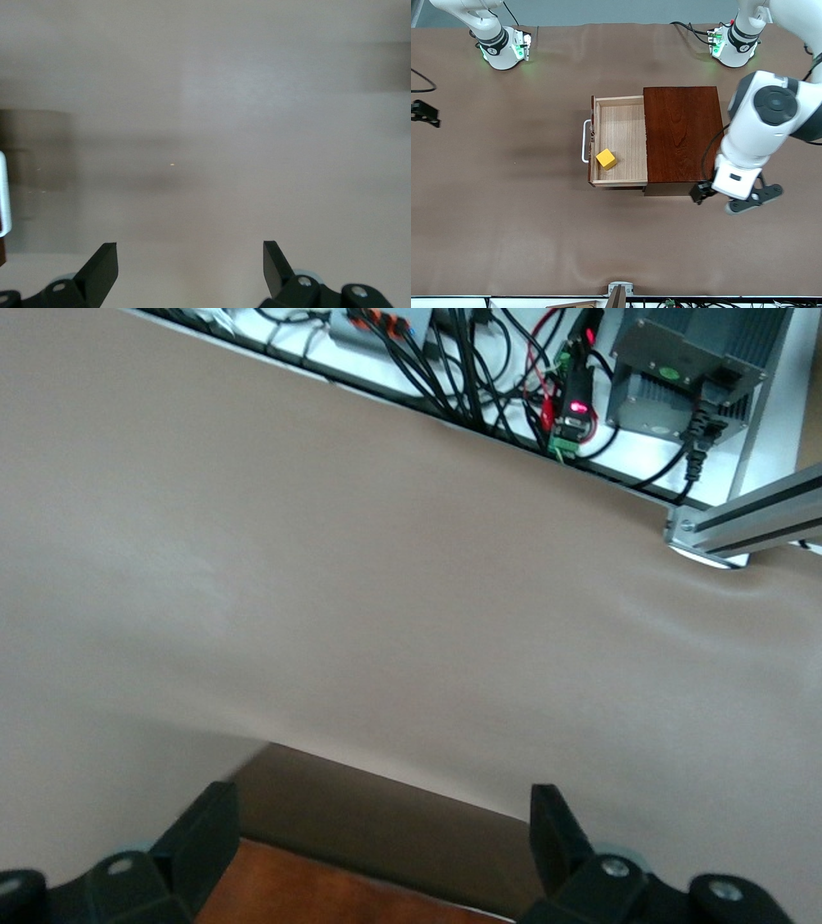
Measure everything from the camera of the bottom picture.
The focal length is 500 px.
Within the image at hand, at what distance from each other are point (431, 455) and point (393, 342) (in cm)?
10.8

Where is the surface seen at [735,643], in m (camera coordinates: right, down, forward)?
(0.328, 0.023, 0.505)

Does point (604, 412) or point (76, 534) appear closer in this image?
point (76, 534)

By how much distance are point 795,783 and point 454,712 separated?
0.356 metres

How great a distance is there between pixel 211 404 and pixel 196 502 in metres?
0.100

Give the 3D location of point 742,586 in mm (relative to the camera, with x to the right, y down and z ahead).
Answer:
(339, -36, 510)

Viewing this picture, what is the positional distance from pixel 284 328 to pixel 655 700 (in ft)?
1.746

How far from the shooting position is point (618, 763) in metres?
0.490

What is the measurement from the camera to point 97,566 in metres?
0.474

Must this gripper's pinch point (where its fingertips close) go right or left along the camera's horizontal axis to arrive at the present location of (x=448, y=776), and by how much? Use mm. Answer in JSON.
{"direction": "right", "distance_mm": 43}

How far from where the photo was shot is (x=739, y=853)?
490mm

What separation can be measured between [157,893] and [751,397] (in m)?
0.585

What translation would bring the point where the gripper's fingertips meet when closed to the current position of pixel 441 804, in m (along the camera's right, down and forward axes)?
(0.035, 0.108, 0.296)

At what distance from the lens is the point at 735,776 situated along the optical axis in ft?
1.626

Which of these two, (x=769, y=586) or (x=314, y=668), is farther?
(x=769, y=586)

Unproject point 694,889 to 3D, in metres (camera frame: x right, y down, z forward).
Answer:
(0.055, 0.053, 0.098)

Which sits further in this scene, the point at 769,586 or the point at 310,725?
the point at 769,586

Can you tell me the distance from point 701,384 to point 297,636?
441 mm

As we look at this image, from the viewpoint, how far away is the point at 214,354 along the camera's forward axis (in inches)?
19.48

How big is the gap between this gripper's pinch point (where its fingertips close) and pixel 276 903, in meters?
0.143

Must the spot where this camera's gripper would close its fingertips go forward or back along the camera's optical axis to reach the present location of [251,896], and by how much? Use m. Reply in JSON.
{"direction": "forward", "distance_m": 0.095}

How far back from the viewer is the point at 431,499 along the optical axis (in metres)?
0.497

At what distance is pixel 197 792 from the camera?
46.5cm

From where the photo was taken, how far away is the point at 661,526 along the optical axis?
509 mm

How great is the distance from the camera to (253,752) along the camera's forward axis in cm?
47.0
